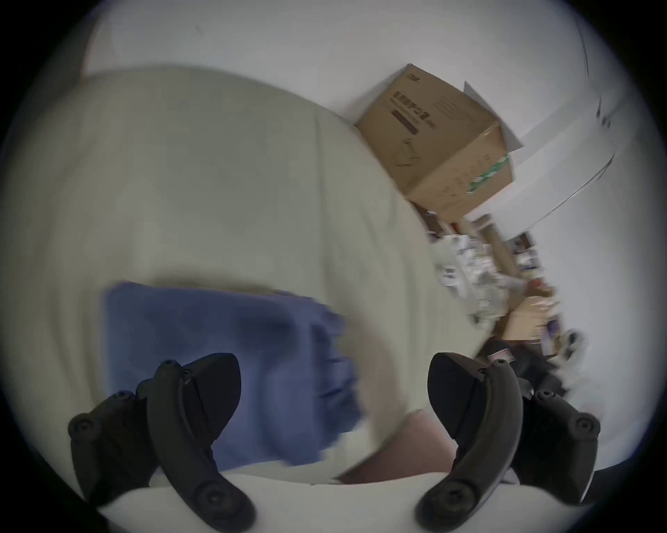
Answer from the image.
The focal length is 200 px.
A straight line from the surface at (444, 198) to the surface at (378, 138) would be 419 mm long.
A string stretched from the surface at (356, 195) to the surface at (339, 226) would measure 151 mm.
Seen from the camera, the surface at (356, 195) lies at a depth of 462 mm.
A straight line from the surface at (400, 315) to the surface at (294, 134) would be 507 mm long.
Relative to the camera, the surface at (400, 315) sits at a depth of 346 mm.
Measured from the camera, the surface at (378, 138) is 794 mm away.
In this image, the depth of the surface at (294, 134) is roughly 441 mm.
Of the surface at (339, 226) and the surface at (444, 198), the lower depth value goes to the surface at (339, 226).
